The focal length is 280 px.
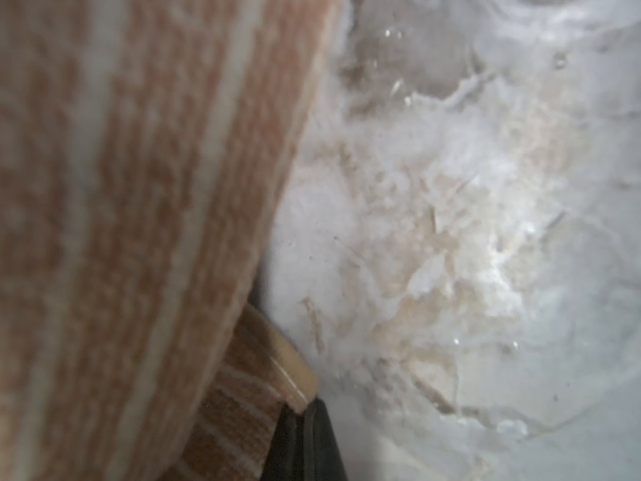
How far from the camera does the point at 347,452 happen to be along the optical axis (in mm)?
98

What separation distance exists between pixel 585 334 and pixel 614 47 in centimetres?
6.4

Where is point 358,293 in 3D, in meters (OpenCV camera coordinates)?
(0.011, 0.015, 0.084)

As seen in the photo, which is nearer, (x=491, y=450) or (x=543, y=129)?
(x=543, y=129)

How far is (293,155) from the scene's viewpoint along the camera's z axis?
0.076m

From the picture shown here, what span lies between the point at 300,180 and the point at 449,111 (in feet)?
0.131

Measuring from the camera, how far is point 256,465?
9.2 cm

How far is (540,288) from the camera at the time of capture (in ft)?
0.255

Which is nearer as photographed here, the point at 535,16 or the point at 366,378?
the point at 535,16

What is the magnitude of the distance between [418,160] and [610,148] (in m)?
0.042

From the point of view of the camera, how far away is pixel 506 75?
6.9cm

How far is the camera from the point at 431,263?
0.262 feet

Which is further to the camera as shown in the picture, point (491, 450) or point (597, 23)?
point (491, 450)

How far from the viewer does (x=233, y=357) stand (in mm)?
91

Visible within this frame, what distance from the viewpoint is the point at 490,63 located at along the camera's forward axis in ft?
0.224

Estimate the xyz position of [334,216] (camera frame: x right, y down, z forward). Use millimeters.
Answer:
(4, -6, 80)

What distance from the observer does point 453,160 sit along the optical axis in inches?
2.90

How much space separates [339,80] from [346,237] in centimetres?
3.8

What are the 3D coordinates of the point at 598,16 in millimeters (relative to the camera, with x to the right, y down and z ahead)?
(59, -44, 64)
